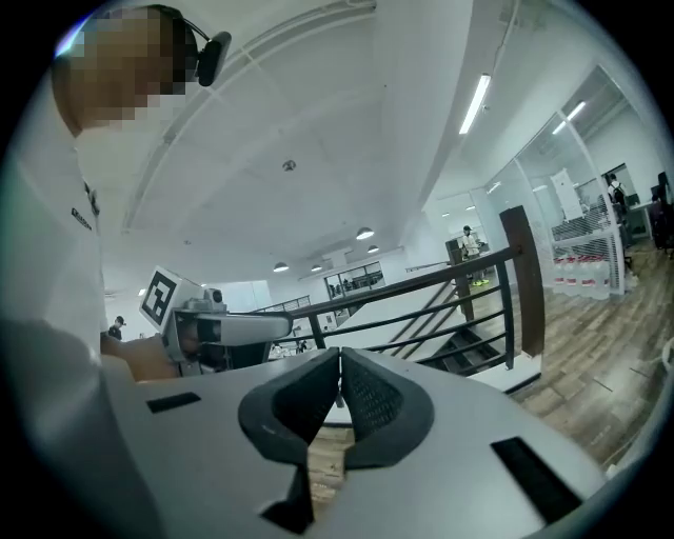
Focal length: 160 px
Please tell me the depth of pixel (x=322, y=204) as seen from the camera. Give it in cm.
417.6 centimeters or so.
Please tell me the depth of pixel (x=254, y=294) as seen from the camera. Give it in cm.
584.5 centimeters or so.
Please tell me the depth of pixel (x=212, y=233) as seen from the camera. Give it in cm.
350.6 centimeters or so.
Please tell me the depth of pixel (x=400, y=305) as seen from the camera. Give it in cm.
237.9 centimeters or so.
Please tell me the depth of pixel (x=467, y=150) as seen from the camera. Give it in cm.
225.6 centimeters or so.
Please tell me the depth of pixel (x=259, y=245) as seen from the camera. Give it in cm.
494.5 centimeters or so.
